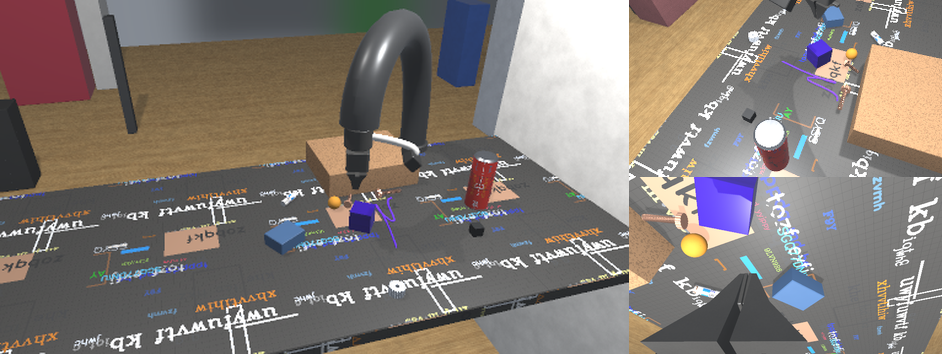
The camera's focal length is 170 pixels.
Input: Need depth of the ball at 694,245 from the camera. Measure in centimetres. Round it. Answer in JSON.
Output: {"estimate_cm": 21}
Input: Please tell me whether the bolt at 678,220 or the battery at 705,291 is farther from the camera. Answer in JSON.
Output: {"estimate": "battery"}
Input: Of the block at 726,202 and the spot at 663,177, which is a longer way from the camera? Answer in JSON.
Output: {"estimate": "spot at 663,177"}
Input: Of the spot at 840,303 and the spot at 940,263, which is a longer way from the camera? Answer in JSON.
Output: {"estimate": "spot at 840,303"}
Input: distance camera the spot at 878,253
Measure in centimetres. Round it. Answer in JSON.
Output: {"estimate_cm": 26}
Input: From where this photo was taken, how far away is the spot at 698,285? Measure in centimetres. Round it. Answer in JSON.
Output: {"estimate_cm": 29}
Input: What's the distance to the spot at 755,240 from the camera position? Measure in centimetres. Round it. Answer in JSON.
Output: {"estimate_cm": 24}
